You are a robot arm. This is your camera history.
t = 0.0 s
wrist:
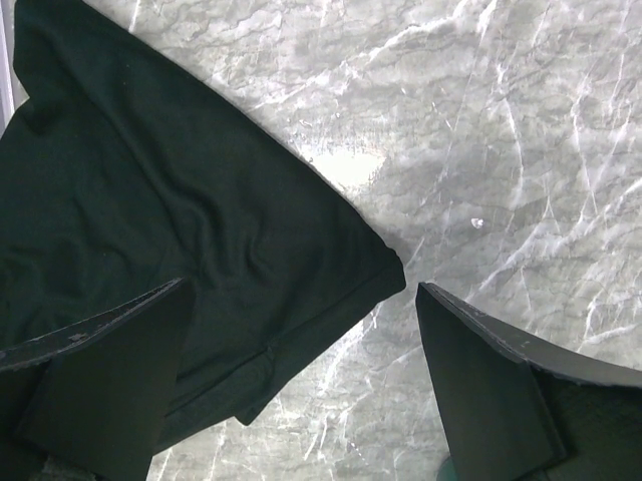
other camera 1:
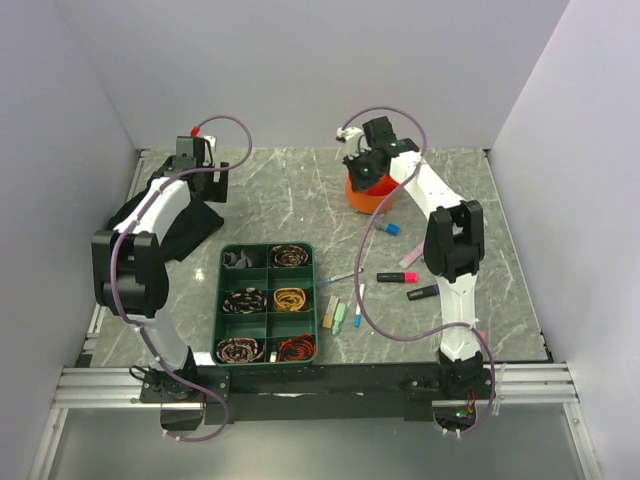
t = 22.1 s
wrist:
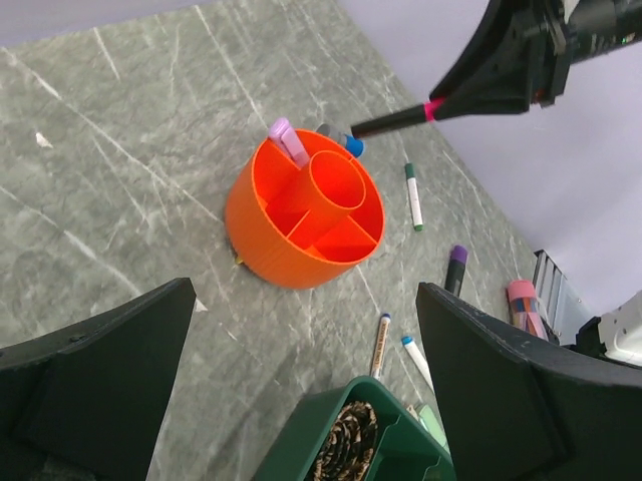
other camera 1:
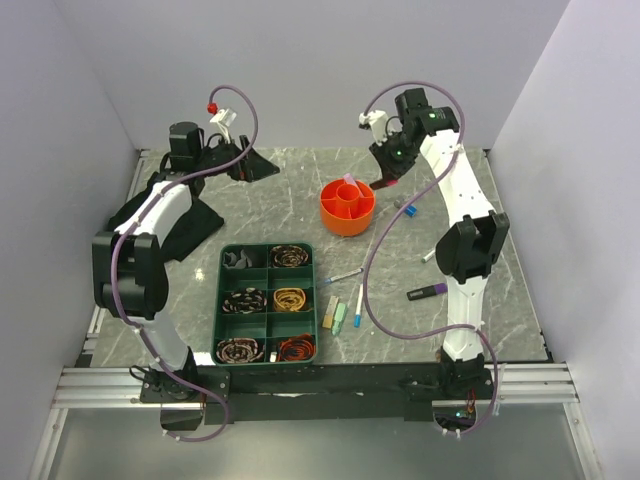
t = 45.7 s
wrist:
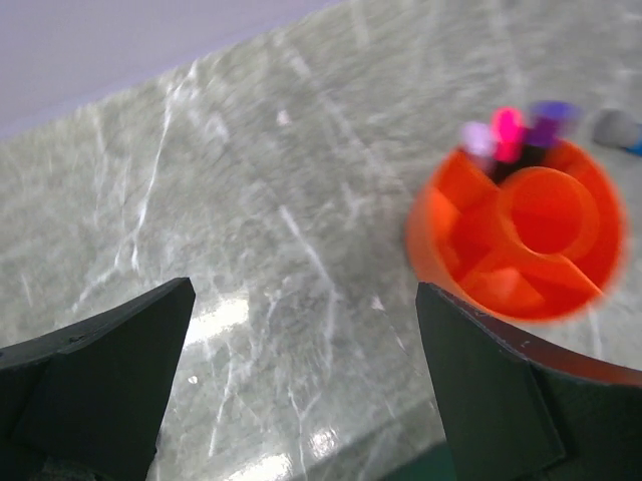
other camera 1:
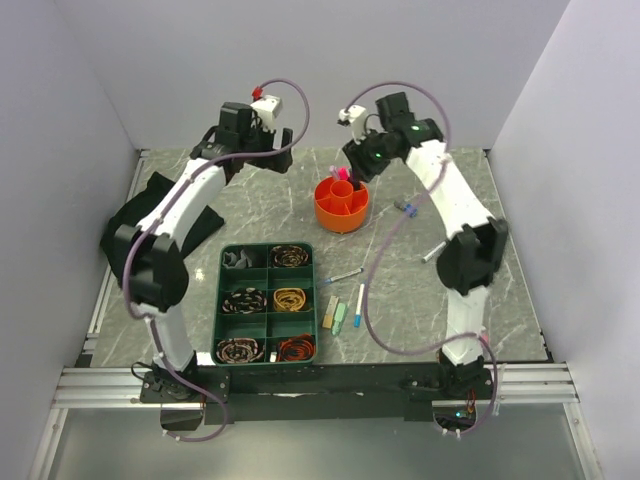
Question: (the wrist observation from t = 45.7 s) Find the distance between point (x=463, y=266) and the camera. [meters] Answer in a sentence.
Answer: The range from the camera to point (x=463, y=266) is 0.305m.

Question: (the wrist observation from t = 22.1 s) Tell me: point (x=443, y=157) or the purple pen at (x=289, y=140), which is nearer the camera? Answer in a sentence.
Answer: In the comparison between point (x=443, y=157) and the purple pen at (x=289, y=140), the closer to the camera is the purple pen at (x=289, y=140).

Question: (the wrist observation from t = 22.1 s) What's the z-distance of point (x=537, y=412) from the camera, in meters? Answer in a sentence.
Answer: In camera coordinates, point (x=537, y=412) has a depth of 0.068m.

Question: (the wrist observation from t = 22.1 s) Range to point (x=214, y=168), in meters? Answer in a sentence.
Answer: From the lens, point (x=214, y=168) is about 0.430m away.

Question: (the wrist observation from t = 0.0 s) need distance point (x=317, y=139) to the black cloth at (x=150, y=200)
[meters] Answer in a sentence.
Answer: The distance separating point (x=317, y=139) and the black cloth at (x=150, y=200) is roughly 0.115m.

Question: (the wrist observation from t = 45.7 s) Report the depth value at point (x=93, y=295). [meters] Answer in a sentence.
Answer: The distance from the camera to point (x=93, y=295) is 0.345m.

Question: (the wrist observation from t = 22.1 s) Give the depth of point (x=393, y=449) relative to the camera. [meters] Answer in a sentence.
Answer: The depth at point (x=393, y=449) is 0.389m.

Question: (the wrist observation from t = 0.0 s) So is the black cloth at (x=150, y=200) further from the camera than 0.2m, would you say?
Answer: yes

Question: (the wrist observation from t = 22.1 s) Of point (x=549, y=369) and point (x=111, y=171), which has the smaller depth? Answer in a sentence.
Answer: From the camera's viewpoint, the closer of point (x=549, y=369) and point (x=111, y=171) is point (x=549, y=369).

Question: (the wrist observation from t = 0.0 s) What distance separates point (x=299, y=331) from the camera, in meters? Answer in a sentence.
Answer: Point (x=299, y=331) is at a depth of 0.251m.

